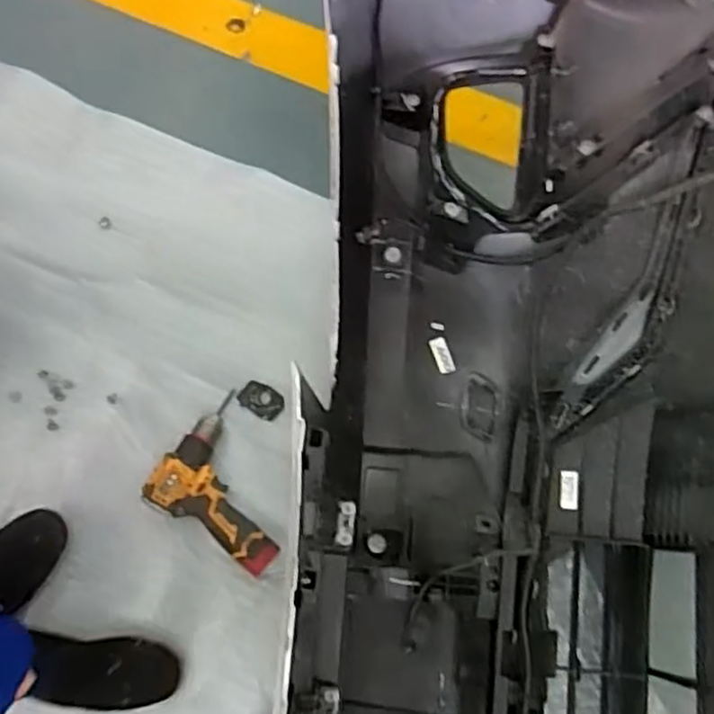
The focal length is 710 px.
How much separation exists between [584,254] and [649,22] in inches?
10.83

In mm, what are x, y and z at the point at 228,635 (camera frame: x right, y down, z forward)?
(-174, 377, 968)

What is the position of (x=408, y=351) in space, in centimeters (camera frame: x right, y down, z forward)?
(7.1, -0.8, 97.6)

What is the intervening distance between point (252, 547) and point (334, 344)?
29.7cm

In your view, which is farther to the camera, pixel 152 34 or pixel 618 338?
pixel 152 34

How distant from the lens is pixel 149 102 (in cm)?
126.6

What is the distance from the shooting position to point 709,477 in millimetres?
907

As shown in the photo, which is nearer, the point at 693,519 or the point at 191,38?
the point at 693,519

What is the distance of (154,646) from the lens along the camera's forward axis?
0.955 metres

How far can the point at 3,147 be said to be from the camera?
1133mm

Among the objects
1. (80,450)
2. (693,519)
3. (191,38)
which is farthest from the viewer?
(191,38)

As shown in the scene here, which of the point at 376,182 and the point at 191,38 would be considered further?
the point at 191,38

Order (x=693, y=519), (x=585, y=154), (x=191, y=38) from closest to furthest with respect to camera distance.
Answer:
1. (x=585, y=154)
2. (x=693, y=519)
3. (x=191, y=38)

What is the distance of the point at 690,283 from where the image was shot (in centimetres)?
96.7

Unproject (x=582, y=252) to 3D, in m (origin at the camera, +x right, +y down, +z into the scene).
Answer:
(0.290, -0.135, 0.919)

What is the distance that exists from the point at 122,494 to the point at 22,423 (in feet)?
0.610

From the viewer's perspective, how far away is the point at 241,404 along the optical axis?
1.046 meters

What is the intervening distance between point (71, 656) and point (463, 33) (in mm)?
907

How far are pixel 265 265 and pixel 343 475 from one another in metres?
0.348

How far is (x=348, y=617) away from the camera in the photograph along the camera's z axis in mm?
965

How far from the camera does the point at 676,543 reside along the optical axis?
925 mm

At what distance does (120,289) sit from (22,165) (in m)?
0.263

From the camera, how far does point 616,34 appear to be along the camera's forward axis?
774mm
